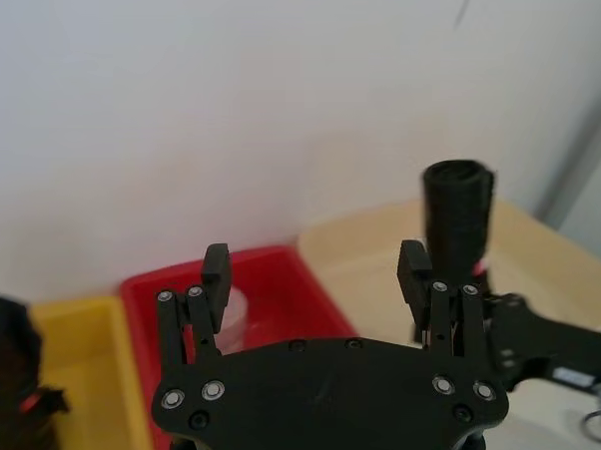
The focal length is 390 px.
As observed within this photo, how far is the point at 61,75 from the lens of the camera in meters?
0.26

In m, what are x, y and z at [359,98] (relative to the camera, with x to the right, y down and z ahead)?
(0.062, -0.133, 0.411)

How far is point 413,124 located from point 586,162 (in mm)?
510

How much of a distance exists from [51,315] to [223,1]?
28.9 cm

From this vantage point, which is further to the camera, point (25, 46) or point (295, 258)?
point (295, 258)

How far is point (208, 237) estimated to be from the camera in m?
0.40

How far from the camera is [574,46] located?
539 mm

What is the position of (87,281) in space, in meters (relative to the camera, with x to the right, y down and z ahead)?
(-0.187, 0.050, 0.344)

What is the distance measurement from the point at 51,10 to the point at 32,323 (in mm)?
190

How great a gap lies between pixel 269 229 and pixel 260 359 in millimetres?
337

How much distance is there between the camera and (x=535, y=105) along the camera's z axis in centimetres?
57.8

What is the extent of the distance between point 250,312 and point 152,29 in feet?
0.99

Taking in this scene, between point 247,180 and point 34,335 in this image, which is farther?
point 247,180

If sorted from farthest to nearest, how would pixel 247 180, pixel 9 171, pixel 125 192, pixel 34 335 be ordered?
pixel 247 180 → pixel 125 192 → pixel 9 171 → pixel 34 335

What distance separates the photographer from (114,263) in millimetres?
351

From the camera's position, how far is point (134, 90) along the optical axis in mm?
290

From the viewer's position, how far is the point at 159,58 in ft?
0.94

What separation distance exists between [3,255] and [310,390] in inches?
11.63

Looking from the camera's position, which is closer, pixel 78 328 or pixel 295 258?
pixel 78 328

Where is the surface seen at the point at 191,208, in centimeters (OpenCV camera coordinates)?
(-10.3, -1.6, 37.0)

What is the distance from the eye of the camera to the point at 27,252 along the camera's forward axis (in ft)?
0.99

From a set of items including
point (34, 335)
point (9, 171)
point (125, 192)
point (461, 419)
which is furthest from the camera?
point (125, 192)

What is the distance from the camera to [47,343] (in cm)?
33.4
